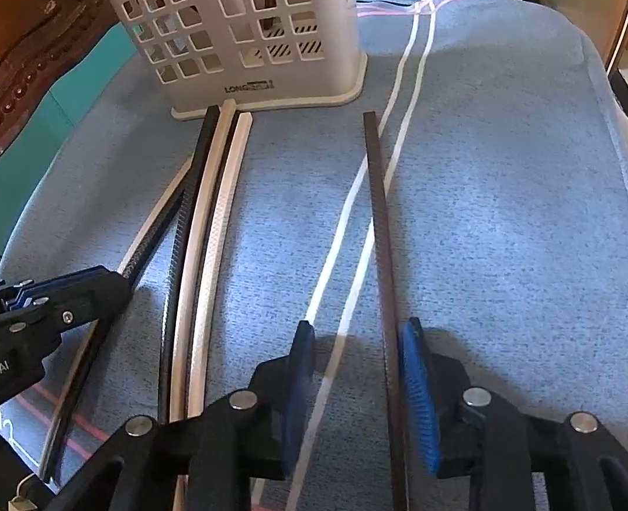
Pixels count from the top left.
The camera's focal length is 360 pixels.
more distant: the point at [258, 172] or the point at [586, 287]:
the point at [258, 172]
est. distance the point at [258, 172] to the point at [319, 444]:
5.2 in
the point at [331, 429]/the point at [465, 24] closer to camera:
the point at [331, 429]
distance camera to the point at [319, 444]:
4.5 in
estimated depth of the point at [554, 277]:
4.6 in
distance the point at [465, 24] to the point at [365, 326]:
8.4 in
